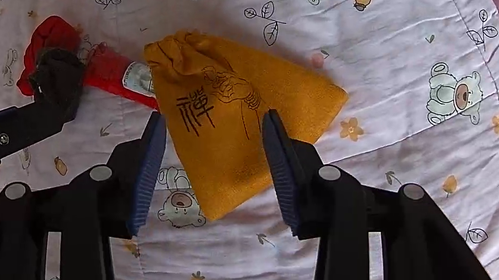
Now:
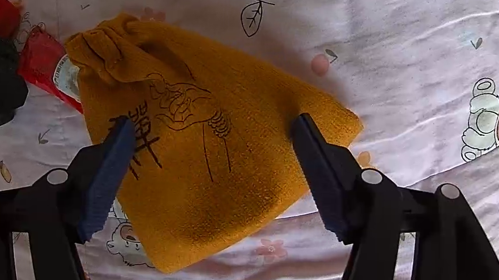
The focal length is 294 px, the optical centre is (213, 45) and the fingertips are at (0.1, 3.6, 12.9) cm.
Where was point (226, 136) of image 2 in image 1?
[257, 108]
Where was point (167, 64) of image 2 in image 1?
[216, 61]
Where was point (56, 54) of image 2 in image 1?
[123, 63]
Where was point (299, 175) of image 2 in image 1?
[309, 135]
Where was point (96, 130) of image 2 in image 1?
[166, 107]
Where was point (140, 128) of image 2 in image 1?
[199, 102]
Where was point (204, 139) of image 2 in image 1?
[242, 110]
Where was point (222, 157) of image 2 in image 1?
[254, 122]
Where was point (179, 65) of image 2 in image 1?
[223, 62]
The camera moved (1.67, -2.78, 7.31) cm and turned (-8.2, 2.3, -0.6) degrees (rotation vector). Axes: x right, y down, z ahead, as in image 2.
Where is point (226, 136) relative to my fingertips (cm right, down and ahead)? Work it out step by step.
Same point in image 1: (257, 108)
Lens distortion: small
Corrected for the turn = (257, 108) rotated by (8.2, -2.3, 0.6) degrees = (244, 65)
Disparity in y = 65 - 136 = -71 px
Pixels from centre = 65 - 45 = 20 px
Depth = (focal length * move down - pixels from centre * move ahead) / disparity = (294 * (-2.78) - 20 * 7.31) / (-71) = (-817.32 - 146.2) / (-71) = -963.52 / (-71) = 13.6 cm
Right of the camera ~ 0.6 cm
Down from the camera ~ 4.4 cm
Offset = (right, down, depth) - fingertips = (0.6, 4.4, 13.6) - (0.1, 3.6, 12.9) = (0.5, 0.8, 0.7) cm
Would the fingertips close on that exact spot? yes
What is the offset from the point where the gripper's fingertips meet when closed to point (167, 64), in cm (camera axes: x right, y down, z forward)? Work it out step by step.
Same point in image 1: (216, 61)
Lens distortion: small
Corrected for the turn = (216, 61) rotated by (8.2, -2.3, 0.6) degrees = (204, 19)
Disparity in y = 19 - 64 = -45 px
Pixels from centre = 19 - 45 = -26 px
Depth = (focal length * move down - pixels from centre * move ahead) / disparity = (294 * (-2.78) - (-26) * 7.31) / (-45) = (-817.32 - (-190.06)) / (-45) = -627.26 / (-45) = 13.9 cm
Right of the camera = (x - centre x) * depth / focal length = (167 - 213) * 13.9 / 294 = -2.2 cm
Down from the camera = (y - centre y) * depth / focal length = (64 - 45) * 13.9 / 294 = 0.9 cm
Offset = (right, down, depth) - fingertips = (-2.2, 0.9, 13.9) - (0.1, 3.6, 12.9) = (-2.3, -2.7, 1.0) cm
Would the fingertips close on that exact spot? no
